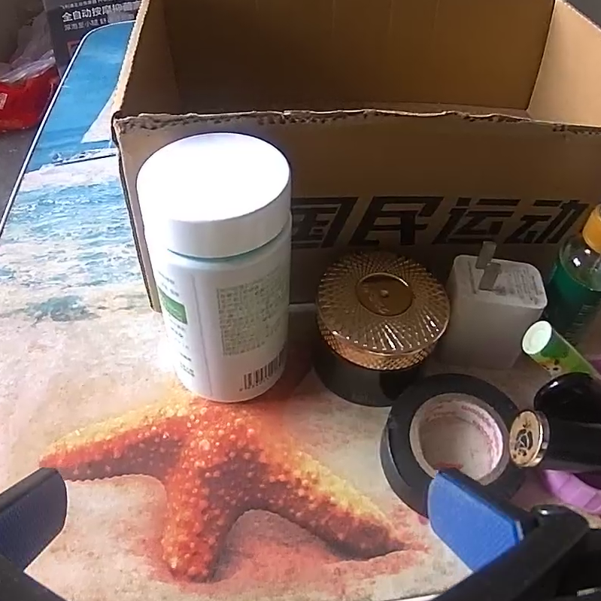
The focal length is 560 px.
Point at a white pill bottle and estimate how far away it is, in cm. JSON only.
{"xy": [211, 194], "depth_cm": 18.3}
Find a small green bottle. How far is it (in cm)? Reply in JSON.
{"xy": [583, 275], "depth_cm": 23.7}
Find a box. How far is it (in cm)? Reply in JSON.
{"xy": [437, 116], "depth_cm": 20.4}
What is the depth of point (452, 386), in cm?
24.9
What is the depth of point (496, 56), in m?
0.39
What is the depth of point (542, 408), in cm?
21.4
